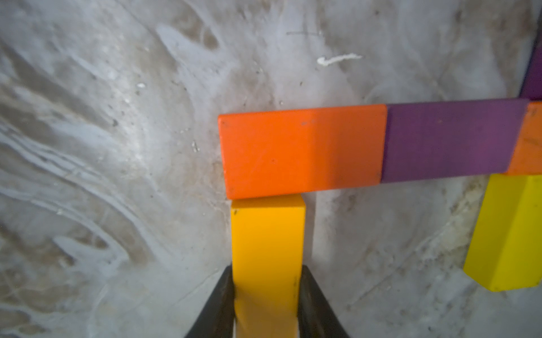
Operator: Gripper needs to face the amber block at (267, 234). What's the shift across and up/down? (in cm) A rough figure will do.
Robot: left: 0 cm, up: 3 cm
